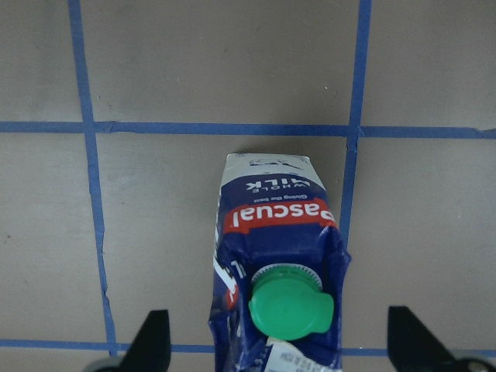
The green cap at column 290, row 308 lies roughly 1.3 centimeters from the fingertips.
